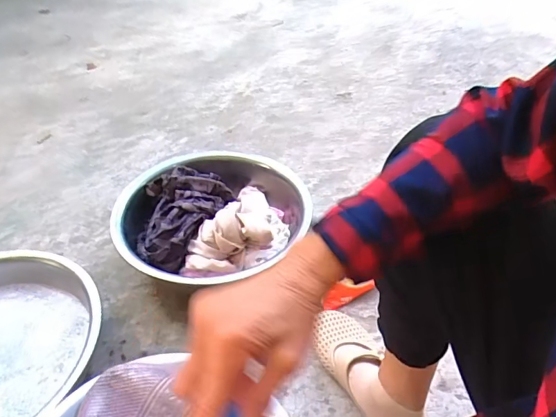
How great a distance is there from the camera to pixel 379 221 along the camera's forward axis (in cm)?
29.9

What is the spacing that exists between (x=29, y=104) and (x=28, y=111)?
0.032 meters

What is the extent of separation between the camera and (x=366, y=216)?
30.1 centimetres

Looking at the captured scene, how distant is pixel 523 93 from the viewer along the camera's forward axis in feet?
0.979

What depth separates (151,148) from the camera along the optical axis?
4.089 ft

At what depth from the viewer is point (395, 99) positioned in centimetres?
149.4

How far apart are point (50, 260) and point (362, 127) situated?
0.935 m

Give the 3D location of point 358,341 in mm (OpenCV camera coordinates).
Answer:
(130, 215, 693)

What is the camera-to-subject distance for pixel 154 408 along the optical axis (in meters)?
0.314

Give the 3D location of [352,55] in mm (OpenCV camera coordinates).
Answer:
(318, -652, 1833)

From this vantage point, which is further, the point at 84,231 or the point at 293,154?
the point at 293,154

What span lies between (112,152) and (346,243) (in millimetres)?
1062

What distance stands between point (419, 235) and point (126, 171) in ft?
3.240

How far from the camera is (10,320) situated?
2.346ft

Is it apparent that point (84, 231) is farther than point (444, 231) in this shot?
Yes

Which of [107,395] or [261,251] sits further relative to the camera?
[261,251]

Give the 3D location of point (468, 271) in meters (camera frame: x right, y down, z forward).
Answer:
(0.186, 0.061, 0.419)

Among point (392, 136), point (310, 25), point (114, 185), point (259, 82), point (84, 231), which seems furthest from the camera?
point (310, 25)

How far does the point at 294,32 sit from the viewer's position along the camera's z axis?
2.097m

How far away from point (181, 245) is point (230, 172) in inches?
10.96

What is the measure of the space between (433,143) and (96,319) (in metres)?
0.570

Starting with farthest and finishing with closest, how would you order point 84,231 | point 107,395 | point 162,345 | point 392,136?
1. point 392,136
2. point 84,231
3. point 162,345
4. point 107,395

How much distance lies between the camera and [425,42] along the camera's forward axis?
188.4 centimetres
